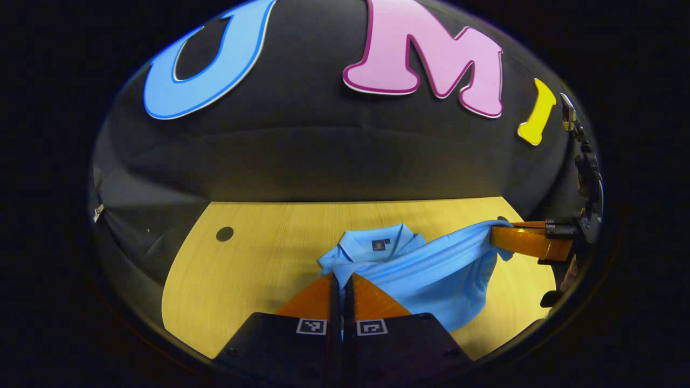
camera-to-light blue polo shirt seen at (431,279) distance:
0.149 m.
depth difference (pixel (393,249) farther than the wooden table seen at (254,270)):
0.068 m.
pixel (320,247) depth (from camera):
0.345 m.
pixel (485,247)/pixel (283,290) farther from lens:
Pixel (283,290).
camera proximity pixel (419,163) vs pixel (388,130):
Pixel (388,130).
